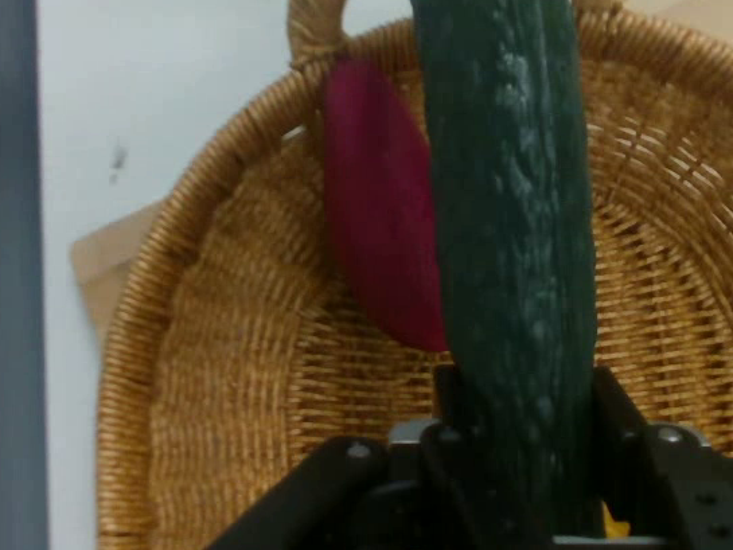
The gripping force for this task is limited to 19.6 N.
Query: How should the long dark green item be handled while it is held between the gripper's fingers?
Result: It should be held firmly but gently so that its skin is not bruised.
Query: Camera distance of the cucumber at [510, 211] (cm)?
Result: About 14.6 centimetres.
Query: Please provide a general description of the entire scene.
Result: A black gripper holds a long, dark green vegetable resembling a cucumber over a round, woven brown basket. A smooth magenta object lies inside the basket, partly hidden behind the green vegetable. The basket rests on a pale surface, with a flat tan item partly visible beneath it.
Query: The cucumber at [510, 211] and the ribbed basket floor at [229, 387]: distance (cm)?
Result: About 17.6 centimetres.
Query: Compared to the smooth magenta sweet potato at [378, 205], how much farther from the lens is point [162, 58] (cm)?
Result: About 11.4 centimetres.
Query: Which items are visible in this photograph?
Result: A cucumber-like vegetable, a magenta object, a wicker basket and a black gripper.
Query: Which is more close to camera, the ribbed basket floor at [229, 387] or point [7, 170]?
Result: The ribbed basket floor at [229, 387].
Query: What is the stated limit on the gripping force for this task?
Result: 19.6 N
